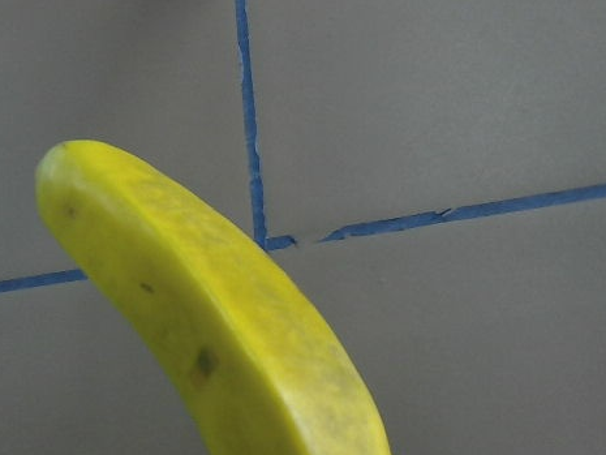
Prompt: How far away does point (87, 167) sit from the point where this was shot in m?
Response: Estimated at 0.147 metres.

Prompt: Can you tell how far point (323, 343) is from the camera in m?
Response: Maybe 0.132 metres.

Prompt: What is the distance between the camera and point (491, 386) in m?
Response: It's 0.366 metres away.

Prompt: Camera-to-point (197, 372) range in m?
Response: 0.126 metres from the camera.

Prompt: how far is point (94, 329) from point (87, 167) in real life
Measure in m.
Response: Around 0.308 metres, point to point.

